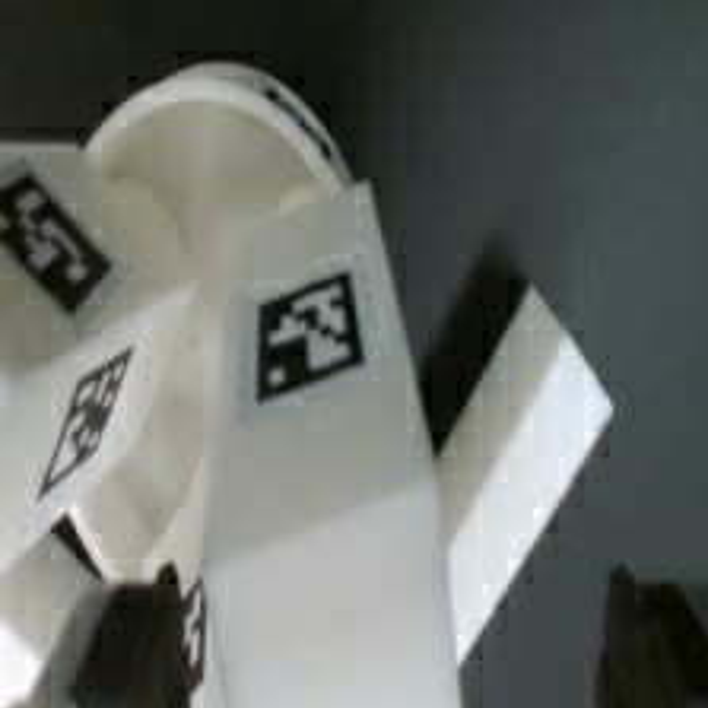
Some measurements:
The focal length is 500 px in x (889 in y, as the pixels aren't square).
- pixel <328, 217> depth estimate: 118 mm.
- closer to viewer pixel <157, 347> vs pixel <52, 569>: Pixel <157, 347>.
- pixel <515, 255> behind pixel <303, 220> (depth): 52 mm.
